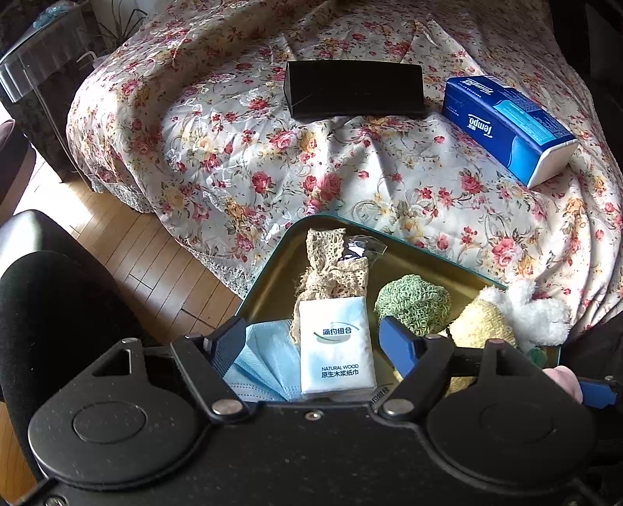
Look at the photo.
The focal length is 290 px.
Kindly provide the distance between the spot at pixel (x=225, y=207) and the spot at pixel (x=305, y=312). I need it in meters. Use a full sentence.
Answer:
The estimated distance from the spot at pixel (x=305, y=312) to the spot at pixel (x=225, y=207) is 0.18 meters.
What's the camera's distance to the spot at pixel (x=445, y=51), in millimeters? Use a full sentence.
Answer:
The spot at pixel (x=445, y=51) sits 392 millimeters from the camera.
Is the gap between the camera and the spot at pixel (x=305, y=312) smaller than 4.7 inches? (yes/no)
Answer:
no
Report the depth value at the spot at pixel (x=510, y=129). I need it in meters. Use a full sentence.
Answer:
The spot at pixel (x=510, y=129) sits 0.23 meters from the camera.
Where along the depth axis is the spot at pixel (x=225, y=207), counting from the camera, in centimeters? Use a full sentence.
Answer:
Measured from the camera, the spot at pixel (x=225, y=207) is 34 centimeters away.
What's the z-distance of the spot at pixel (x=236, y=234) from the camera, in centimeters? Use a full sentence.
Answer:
The spot at pixel (x=236, y=234) lies at roughly 35 centimeters from the camera.
